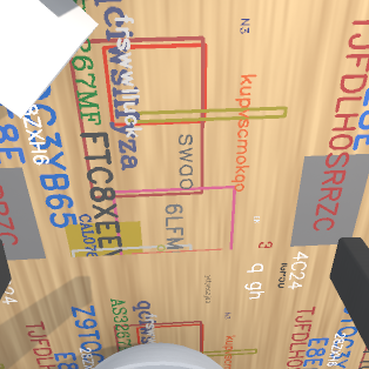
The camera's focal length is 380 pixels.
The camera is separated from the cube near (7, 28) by 11.3 cm.
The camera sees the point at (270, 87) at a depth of 16.1 cm.
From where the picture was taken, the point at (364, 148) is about 17.8 cm away.
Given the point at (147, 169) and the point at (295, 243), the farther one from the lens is the point at (295, 243).
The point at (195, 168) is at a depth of 17.8 cm.
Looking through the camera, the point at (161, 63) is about 15.4 cm away.
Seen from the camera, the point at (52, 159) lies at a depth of 17.2 cm.
